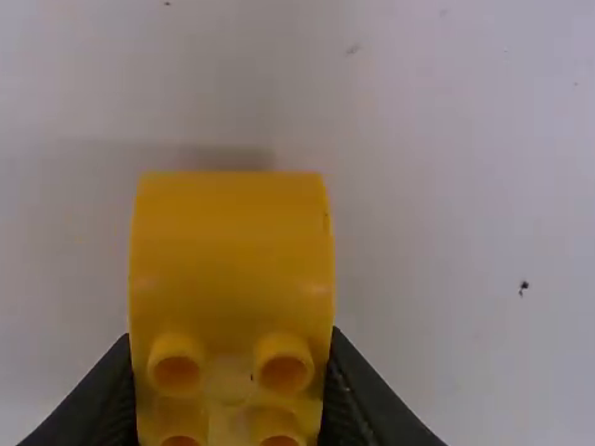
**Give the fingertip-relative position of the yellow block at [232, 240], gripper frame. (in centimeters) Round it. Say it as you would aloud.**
right zero centimetres; up three centimetres; back one centimetre

